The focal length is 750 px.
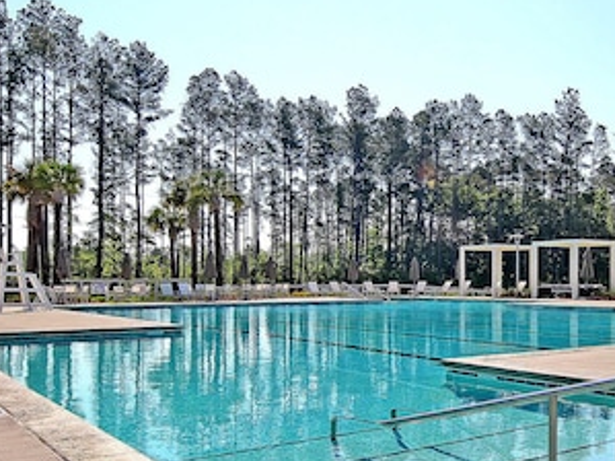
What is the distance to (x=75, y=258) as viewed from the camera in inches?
1778

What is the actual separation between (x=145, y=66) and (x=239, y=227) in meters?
10.0

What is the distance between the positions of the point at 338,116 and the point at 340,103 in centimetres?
76

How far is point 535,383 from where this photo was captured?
7.35 m

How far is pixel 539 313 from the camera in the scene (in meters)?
20.7

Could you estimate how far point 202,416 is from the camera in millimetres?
7244

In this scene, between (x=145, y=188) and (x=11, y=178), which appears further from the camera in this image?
(x=145, y=188)

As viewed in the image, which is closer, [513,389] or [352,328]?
[513,389]

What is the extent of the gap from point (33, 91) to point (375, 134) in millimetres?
17477

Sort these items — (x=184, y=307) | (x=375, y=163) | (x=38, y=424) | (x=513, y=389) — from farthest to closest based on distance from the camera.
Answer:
1. (x=375, y=163)
2. (x=184, y=307)
3. (x=513, y=389)
4. (x=38, y=424)

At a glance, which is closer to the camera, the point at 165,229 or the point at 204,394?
the point at 204,394

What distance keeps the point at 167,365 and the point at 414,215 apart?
3484 centimetres

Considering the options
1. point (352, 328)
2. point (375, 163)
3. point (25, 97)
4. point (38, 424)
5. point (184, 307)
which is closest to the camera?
point (38, 424)

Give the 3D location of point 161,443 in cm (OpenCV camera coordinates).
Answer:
(-115, 172, 622)

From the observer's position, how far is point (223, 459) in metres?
5.53

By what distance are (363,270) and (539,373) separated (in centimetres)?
3486

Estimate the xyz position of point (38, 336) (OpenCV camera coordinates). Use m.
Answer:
(-4.64, 1.89, 14.03)

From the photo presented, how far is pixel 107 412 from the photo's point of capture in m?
7.50

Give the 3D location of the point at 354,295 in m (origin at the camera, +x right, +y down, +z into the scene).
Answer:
(1.96, 2.63, 30.34)

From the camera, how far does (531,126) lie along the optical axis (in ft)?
143

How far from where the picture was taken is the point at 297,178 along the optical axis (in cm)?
4358

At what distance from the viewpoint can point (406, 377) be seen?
9.12m

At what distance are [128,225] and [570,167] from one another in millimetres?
25193
